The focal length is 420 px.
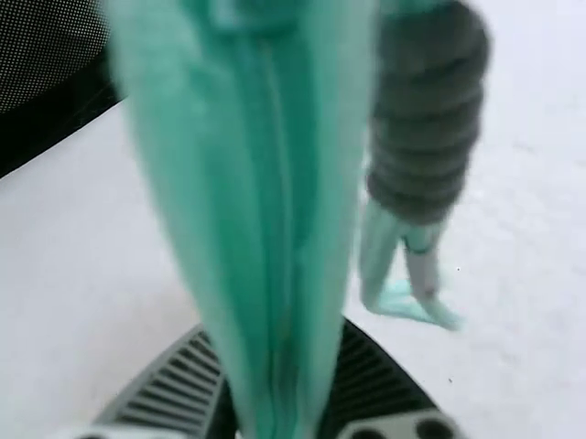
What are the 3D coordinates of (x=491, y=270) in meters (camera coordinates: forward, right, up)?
(0.203, 0.101, -0.027)

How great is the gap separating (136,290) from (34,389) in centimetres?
6.9

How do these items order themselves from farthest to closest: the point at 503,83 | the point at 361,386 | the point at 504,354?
the point at 503,83 > the point at 504,354 > the point at 361,386

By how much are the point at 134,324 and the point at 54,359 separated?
4.5 centimetres

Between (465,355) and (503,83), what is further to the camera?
(503,83)

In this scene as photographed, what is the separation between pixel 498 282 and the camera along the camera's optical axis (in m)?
0.200

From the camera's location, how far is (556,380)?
176 mm

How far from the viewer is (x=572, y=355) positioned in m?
0.179

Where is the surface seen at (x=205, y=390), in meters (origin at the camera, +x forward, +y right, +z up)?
(0.089, -0.017, -0.037)

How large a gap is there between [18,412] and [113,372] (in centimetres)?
5.2

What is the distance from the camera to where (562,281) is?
0.639 feet

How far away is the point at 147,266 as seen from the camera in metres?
0.238

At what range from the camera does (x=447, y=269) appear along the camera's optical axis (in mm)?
206

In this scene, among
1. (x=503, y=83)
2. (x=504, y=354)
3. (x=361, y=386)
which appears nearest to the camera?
(x=361, y=386)

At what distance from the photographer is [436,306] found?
19.8 centimetres

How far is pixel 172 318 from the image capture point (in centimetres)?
22.0

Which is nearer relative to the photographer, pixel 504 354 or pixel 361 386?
pixel 361 386

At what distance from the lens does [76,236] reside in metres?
0.258

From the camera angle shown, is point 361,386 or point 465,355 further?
point 465,355

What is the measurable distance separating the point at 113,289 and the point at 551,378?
0.219 meters

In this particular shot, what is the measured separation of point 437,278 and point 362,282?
38 millimetres

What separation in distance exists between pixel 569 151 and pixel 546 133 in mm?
16

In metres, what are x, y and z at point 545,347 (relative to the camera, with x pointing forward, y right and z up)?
(0.182, 0.114, -0.058)
